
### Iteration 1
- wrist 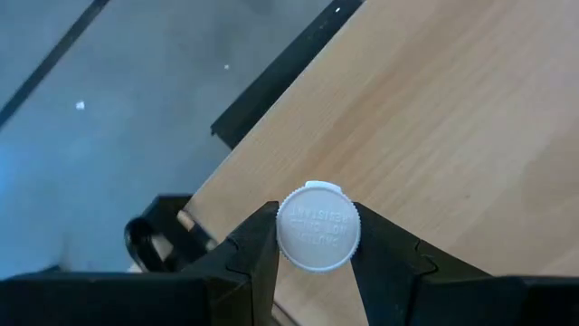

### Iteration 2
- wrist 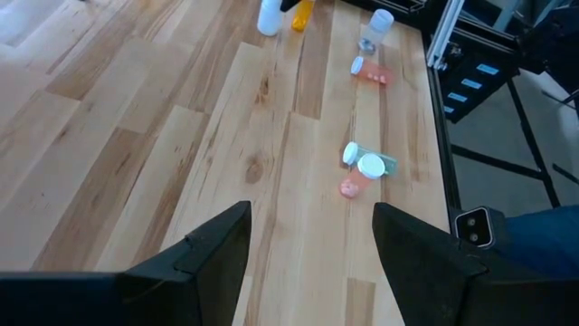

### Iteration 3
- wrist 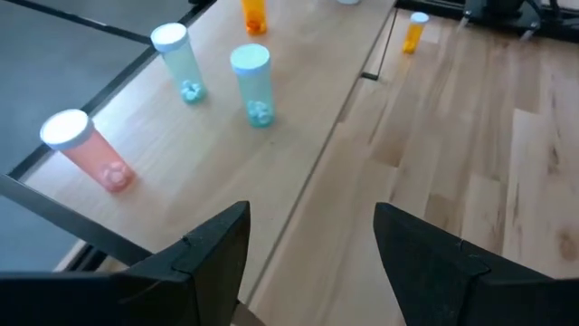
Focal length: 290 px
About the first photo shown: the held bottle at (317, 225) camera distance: 0.090 metres
